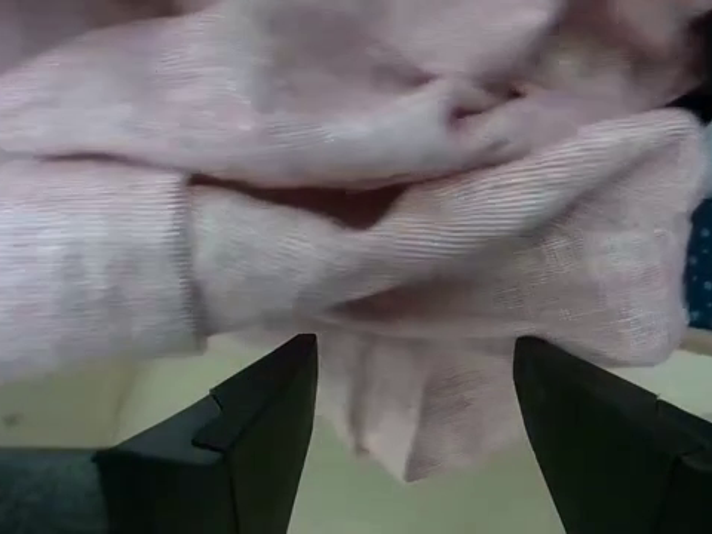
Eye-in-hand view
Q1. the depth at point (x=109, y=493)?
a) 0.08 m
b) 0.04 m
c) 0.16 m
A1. b) 0.04 m

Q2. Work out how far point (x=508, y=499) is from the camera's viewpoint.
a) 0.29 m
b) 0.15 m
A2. a) 0.29 m

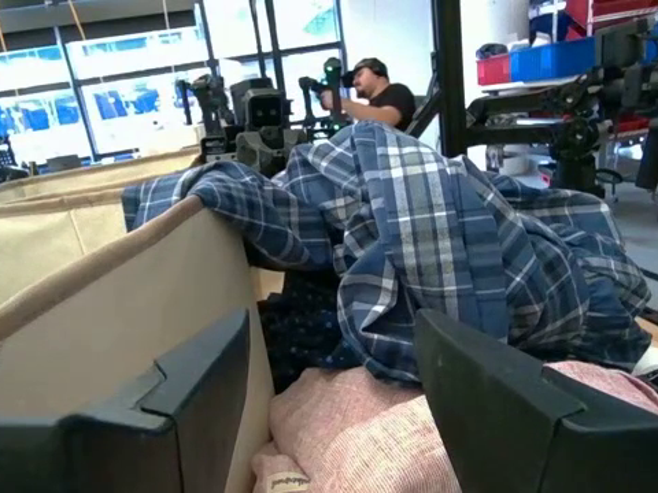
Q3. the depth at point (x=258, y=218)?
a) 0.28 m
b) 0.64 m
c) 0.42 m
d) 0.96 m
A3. a) 0.28 m

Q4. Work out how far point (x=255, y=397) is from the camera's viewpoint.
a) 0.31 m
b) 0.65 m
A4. a) 0.31 m

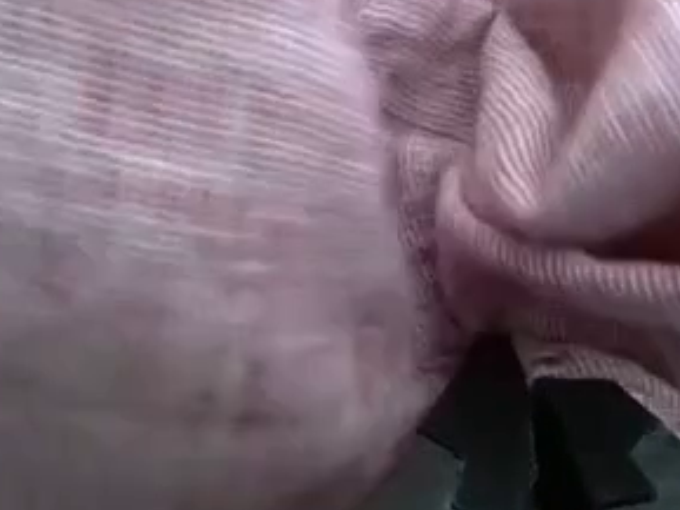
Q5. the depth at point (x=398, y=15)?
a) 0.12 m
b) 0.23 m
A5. a) 0.12 m

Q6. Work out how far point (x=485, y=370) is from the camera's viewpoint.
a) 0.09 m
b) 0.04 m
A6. a) 0.09 m

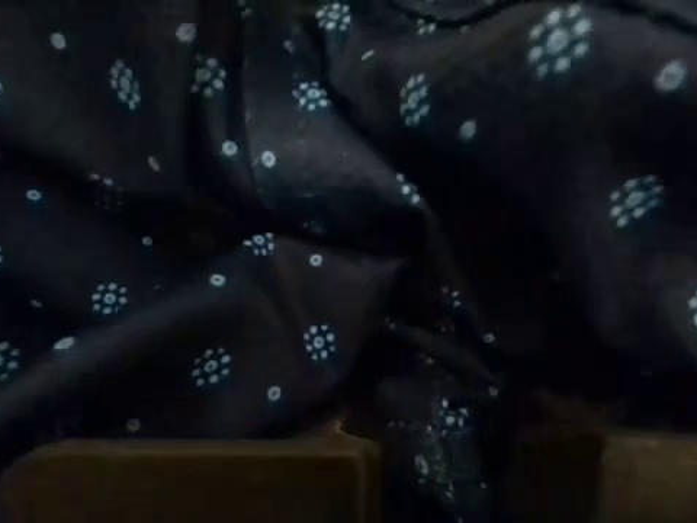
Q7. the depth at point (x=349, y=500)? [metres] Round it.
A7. 0.04 m

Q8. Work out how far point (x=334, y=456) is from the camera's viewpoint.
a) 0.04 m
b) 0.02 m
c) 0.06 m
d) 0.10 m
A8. a) 0.04 m

